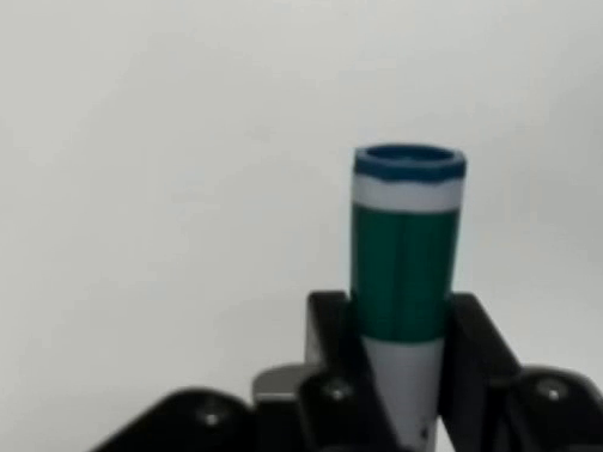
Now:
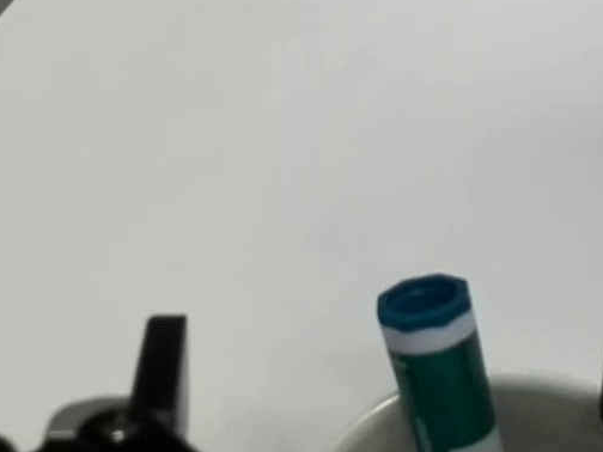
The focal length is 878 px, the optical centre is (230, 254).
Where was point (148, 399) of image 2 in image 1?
on the gripper
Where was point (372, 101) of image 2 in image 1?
[80, 280]
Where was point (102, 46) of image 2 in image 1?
out of view
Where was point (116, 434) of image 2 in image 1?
on the gripper
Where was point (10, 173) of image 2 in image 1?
out of view
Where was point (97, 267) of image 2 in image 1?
out of view
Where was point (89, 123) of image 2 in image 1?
out of view
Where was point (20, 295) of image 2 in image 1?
out of view
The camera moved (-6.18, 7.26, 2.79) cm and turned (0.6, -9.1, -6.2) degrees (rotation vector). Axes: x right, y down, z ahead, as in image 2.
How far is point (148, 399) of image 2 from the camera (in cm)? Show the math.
Same point in image 1: it moves with the camera, so can't triangulate
Depth by eye: about 12.8 cm
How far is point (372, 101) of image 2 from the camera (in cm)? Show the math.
Same point in image 1: (80, 280)
Lens distortion: small
Without the rotation = (80, 280) rotated by (-0.6, 9.1, 6.2) degrees = (218, 280)
Disparity in y = 280 - 101 = 179 px
Pixels from centre = 280 - 254 = 26 px
Depth = (focal length * move down - pixels from centre * move ahead) / disparity = (878 * 7.26 - 26 * 2.79) / 179 = (6374.28 - 72.54) / 179 = 6301.74 / 179 = 35.2 cm
